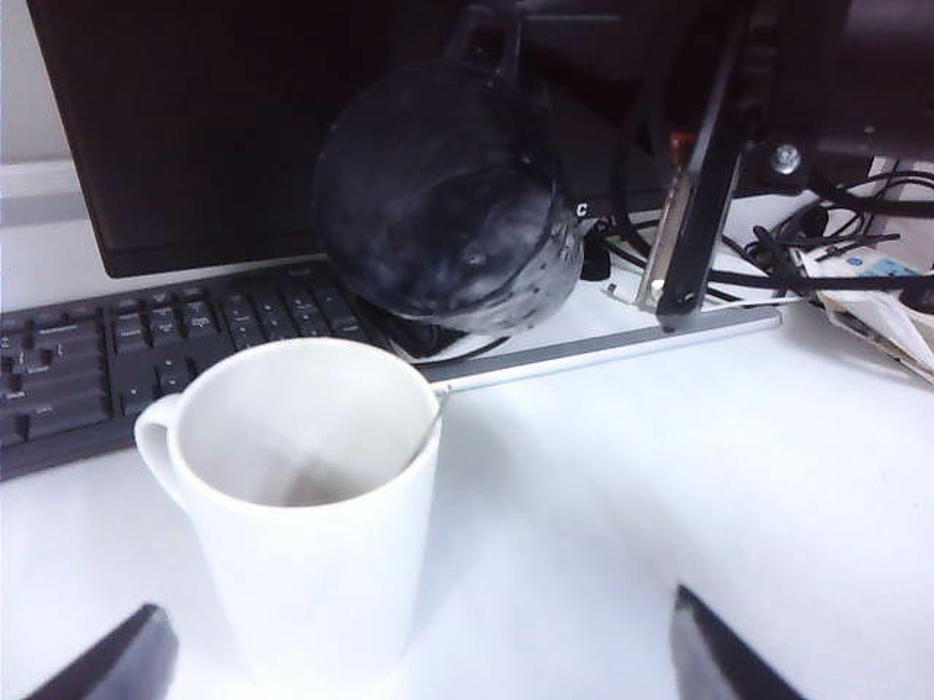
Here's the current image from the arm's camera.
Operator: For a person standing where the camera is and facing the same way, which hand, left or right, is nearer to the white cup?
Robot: left
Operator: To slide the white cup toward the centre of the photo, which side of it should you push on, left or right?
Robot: left
